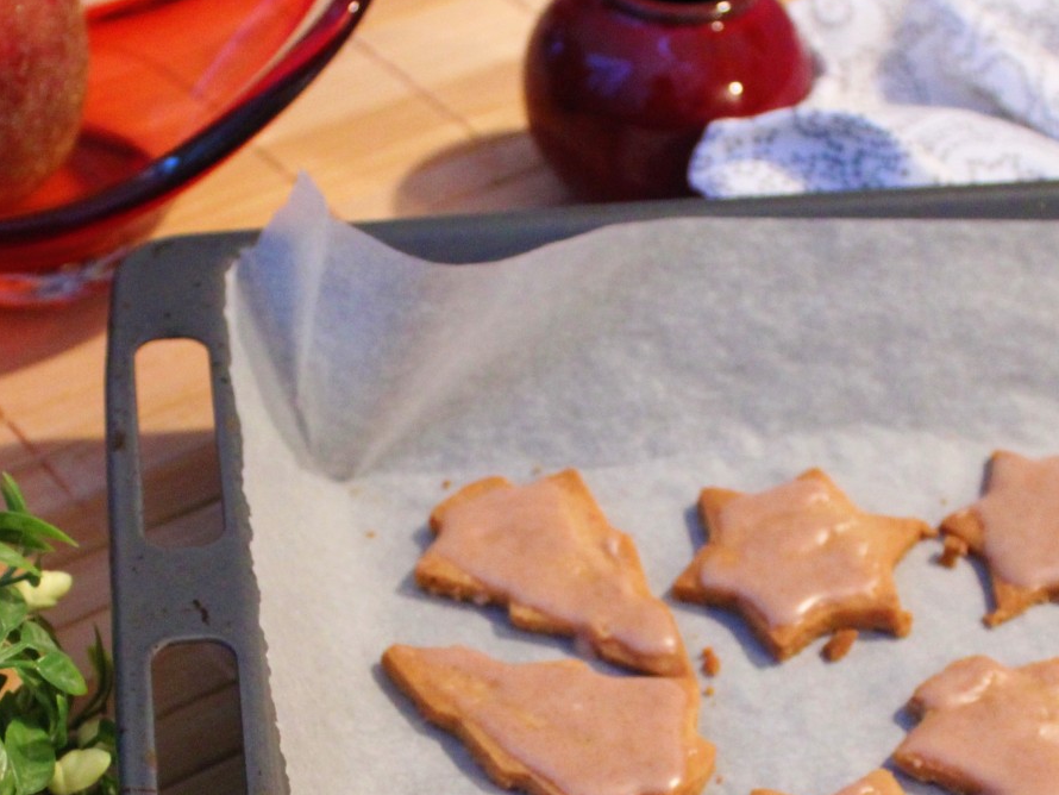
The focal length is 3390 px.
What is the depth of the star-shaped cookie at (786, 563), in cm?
77.9
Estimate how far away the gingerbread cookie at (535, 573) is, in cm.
78.1
